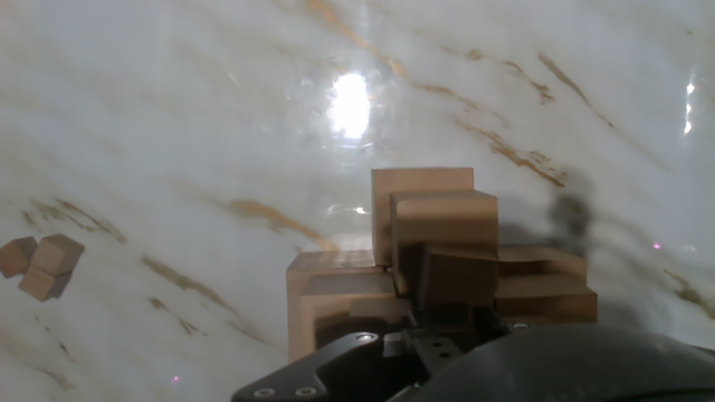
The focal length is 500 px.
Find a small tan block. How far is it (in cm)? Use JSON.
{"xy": [18, 250], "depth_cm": 34.0}
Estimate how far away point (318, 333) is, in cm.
25.1
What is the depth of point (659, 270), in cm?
35.9
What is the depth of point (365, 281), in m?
0.276
